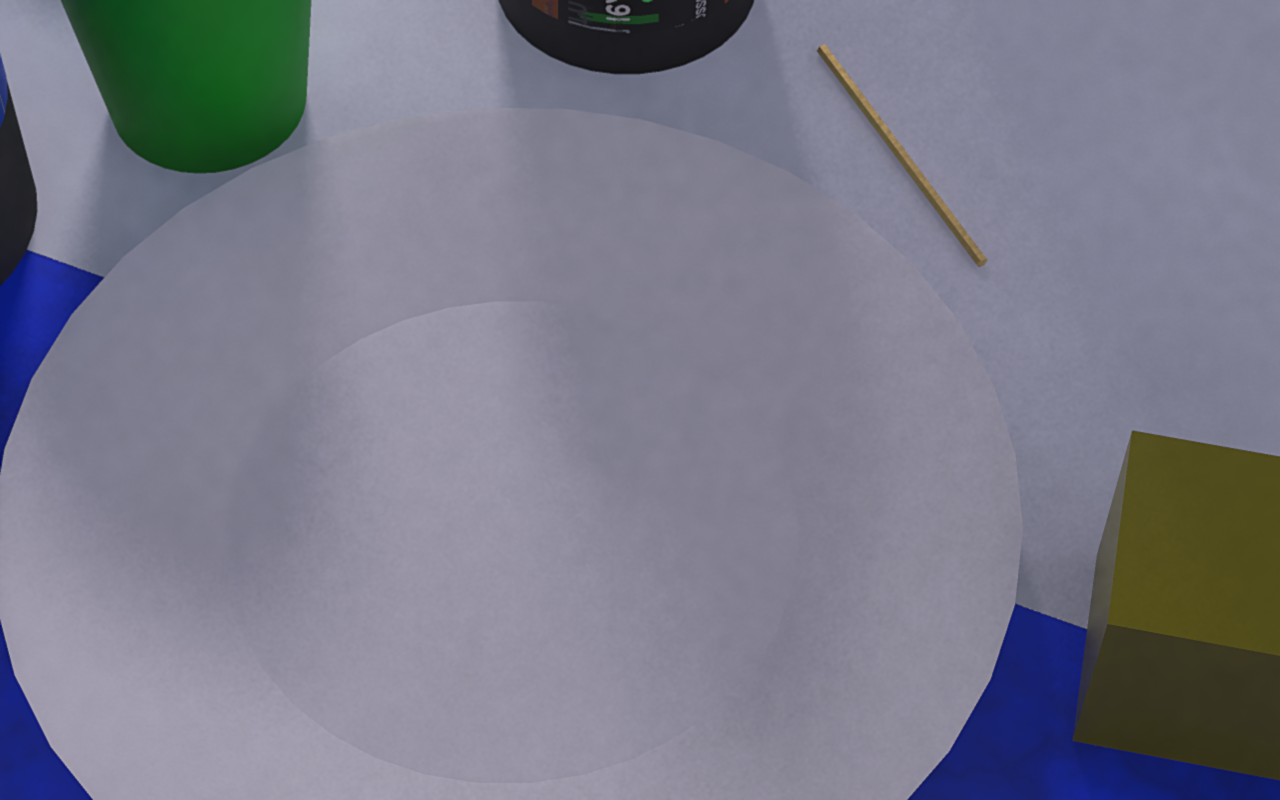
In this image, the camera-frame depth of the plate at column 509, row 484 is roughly 583 millimeters.
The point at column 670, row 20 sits 648 millimeters from the camera.
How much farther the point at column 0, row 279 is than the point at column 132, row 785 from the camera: 95 millimeters.
